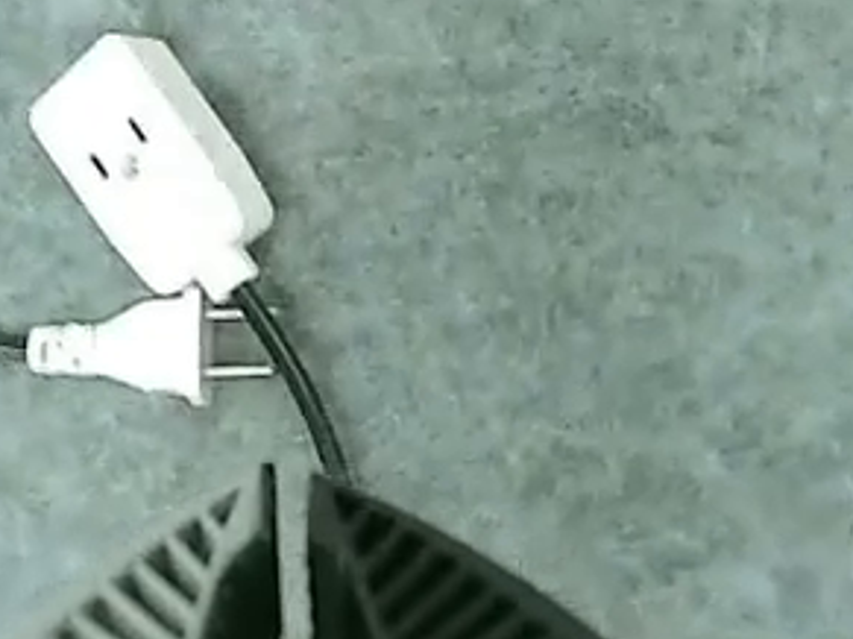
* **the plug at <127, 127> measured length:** 5.2 centimeters
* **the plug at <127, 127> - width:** 3.0 centimeters
